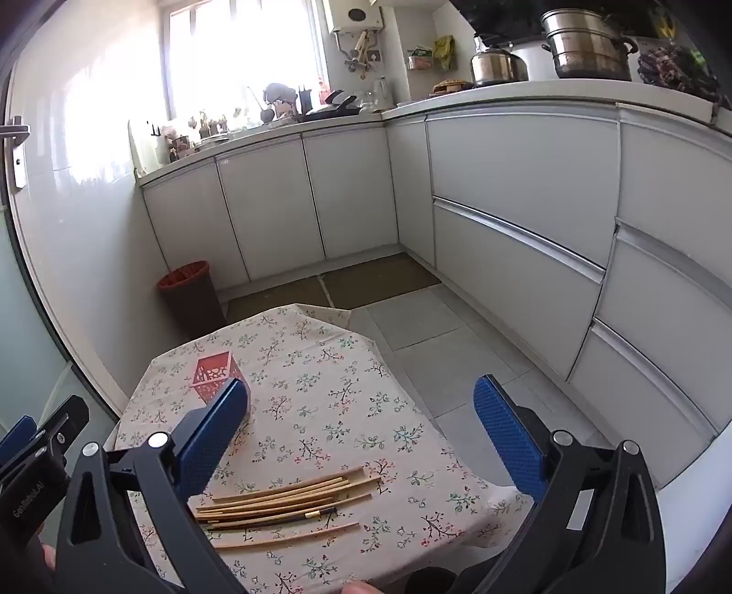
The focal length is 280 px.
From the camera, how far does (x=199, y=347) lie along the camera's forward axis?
62.5 centimetres

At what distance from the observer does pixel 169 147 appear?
1257 millimetres

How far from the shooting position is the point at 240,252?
1.265 meters

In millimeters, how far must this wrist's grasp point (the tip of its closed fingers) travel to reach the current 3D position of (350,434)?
321

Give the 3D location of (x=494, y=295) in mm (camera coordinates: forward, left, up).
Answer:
(831, -424, 22)

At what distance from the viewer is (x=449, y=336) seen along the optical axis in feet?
3.094

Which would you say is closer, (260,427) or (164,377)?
(260,427)

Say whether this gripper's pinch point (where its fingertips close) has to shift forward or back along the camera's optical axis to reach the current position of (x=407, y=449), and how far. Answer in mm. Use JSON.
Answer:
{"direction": "forward", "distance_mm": 234}

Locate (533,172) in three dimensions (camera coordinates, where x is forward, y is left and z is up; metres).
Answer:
(0.510, -0.395, 0.300)

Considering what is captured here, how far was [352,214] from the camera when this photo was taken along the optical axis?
1346 millimetres

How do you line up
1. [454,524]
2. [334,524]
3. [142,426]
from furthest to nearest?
[142,426] > [334,524] > [454,524]

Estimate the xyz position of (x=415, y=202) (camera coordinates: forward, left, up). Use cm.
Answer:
(116.3, -23.5, 43.7)

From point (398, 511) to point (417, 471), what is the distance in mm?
66

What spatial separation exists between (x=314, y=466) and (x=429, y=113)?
1.053 meters

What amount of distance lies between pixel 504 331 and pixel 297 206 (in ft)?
3.379

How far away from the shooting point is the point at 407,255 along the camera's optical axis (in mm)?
1520

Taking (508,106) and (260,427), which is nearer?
(260,427)

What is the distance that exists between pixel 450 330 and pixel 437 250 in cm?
34.6

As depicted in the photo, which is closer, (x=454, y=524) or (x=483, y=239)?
(x=454, y=524)

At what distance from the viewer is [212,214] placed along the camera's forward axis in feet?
3.709

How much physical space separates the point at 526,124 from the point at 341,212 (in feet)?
3.224

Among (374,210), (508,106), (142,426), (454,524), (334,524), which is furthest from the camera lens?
(374,210)

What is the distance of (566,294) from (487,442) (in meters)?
0.405

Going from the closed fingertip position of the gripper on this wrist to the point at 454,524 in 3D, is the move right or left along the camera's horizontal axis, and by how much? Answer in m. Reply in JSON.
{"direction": "right", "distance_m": 0.114}

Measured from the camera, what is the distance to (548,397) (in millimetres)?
642

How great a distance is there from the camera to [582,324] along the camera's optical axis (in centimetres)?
49.6

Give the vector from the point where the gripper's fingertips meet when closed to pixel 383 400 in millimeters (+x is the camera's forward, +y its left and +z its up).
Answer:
(320, -35, -127)
